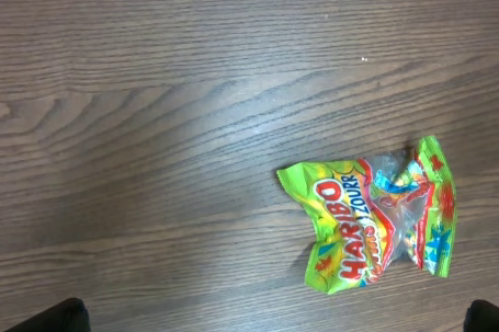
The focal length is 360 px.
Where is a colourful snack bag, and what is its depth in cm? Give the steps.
Pixel: (377, 198)
Endpoints: (315, 231), (454, 202)
Size in the image = sqrt((454 - 315)^2 + (231 - 202)^2) = 142 px
Real size ≈ 13.6 cm
Distance = focal length * real size / size in the image = 360 * 13.6 / 142 = 34.5 cm
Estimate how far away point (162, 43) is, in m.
0.30
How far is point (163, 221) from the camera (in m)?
0.32
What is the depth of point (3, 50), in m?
0.28
